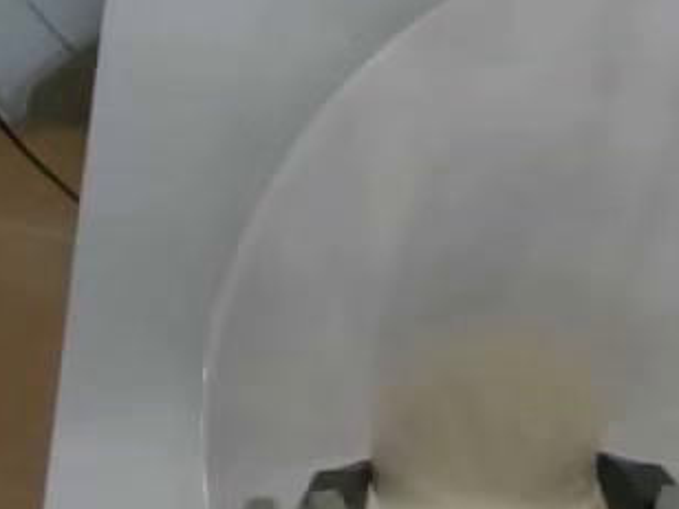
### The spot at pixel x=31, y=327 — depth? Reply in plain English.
The estimated depth of the spot at pixel x=31, y=327 from the camera is 39.4 inches.

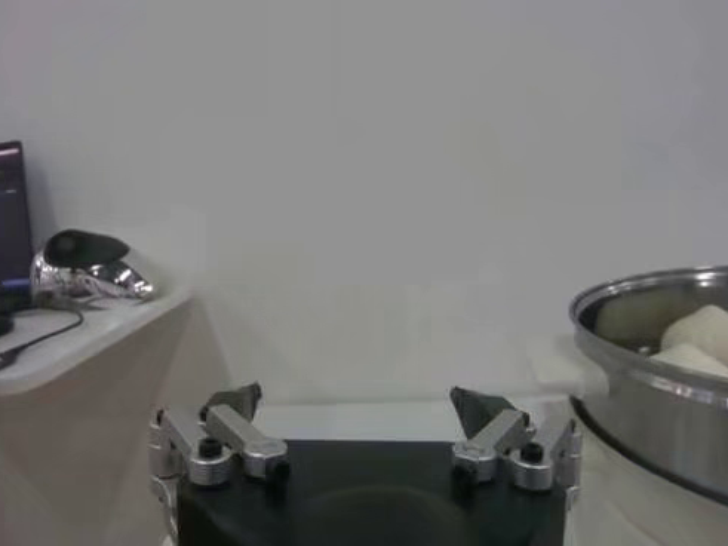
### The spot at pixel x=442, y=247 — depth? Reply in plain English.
The estimated depth of the spot at pixel x=442, y=247 from the camera is 27.8 inches.

